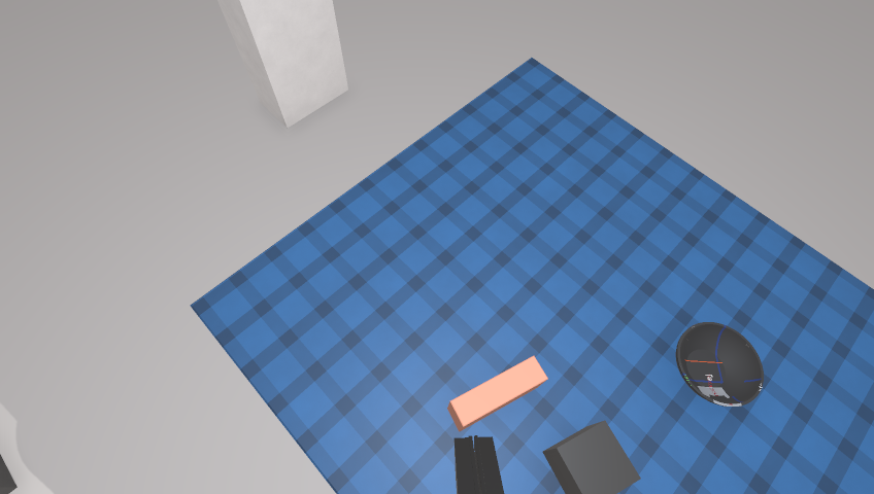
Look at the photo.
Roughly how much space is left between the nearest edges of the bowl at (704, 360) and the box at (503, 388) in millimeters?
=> 137
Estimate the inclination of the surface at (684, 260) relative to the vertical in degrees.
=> 90
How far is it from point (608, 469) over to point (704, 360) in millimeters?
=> 178
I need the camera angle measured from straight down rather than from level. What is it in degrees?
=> 27
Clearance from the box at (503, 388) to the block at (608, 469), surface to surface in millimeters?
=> 52
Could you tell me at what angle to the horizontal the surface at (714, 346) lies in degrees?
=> 39
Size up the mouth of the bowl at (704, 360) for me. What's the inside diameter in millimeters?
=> 79
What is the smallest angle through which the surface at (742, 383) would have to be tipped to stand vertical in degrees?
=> 42
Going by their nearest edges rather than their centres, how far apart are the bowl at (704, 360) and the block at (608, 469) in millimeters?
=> 102
